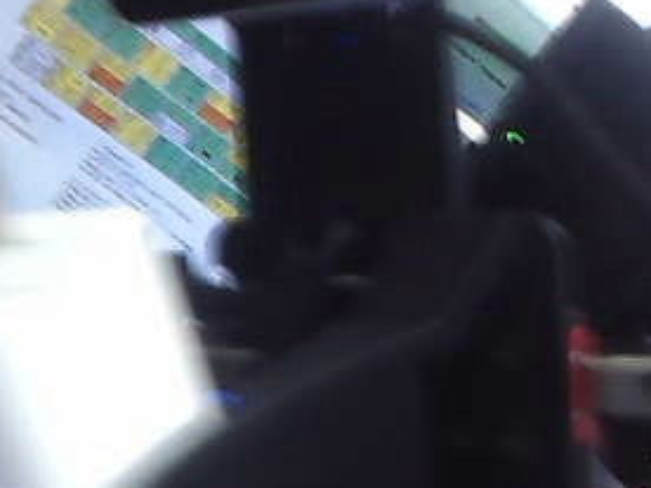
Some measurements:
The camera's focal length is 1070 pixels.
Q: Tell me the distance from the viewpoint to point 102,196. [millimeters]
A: 588 mm
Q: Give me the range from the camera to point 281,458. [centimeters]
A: 15.6 cm
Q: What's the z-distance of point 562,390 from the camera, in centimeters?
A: 18.0 cm
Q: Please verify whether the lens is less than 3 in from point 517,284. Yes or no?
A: no
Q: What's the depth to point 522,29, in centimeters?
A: 185.5 cm
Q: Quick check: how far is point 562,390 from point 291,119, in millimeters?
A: 76 mm
